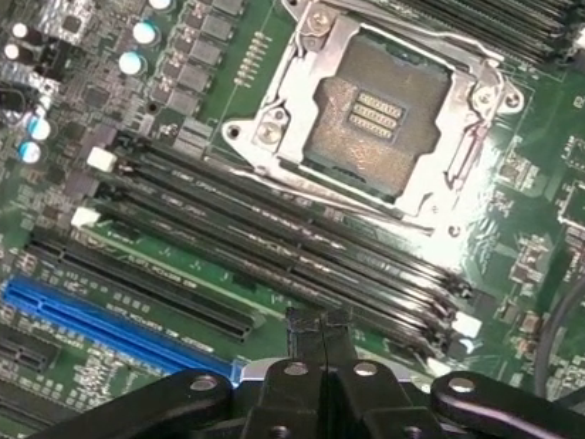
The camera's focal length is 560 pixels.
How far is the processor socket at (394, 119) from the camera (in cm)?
21.4
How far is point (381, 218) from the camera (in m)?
0.217
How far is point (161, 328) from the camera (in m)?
0.217
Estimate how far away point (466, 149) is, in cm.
21.5
